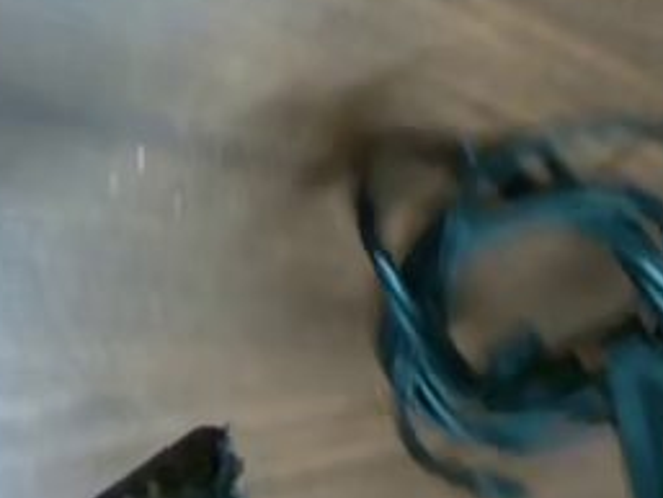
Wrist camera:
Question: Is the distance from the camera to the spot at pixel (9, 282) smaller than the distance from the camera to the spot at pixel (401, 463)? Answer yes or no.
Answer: Yes

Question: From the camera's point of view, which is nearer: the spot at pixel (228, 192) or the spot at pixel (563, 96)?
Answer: The spot at pixel (228, 192)

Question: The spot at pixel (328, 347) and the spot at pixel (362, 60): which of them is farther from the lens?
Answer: The spot at pixel (328, 347)

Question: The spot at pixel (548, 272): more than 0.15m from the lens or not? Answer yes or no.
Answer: Yes

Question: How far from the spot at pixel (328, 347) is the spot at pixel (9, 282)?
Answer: Around 0.110m

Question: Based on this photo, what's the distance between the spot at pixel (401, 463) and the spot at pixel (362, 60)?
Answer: Around 0.174m

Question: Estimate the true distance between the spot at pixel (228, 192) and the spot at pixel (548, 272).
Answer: Around 0.151m

